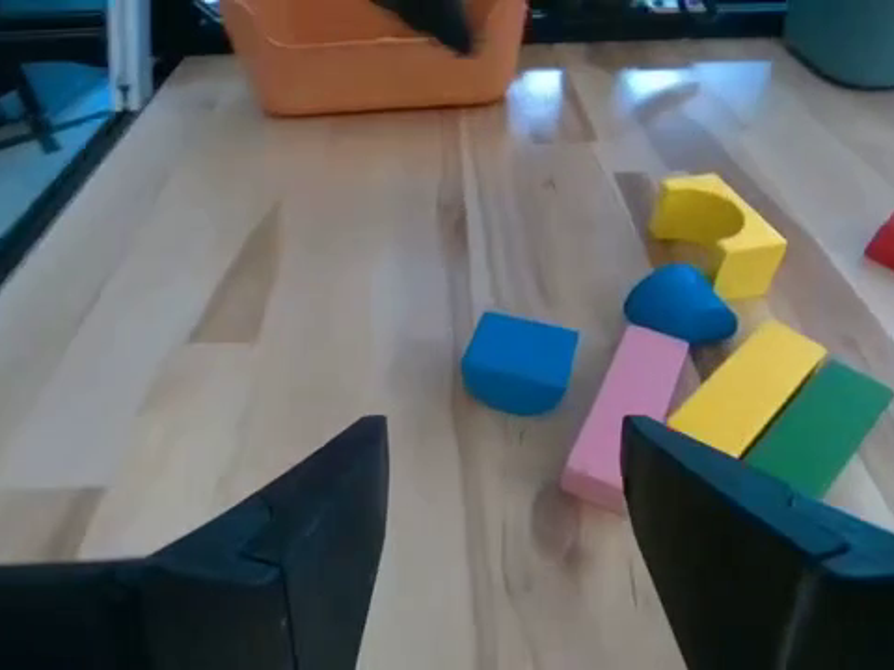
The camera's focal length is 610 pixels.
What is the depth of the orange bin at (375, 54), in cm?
39.5
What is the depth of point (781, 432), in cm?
20.4
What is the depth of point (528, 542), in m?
0.19
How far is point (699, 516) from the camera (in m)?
0.08
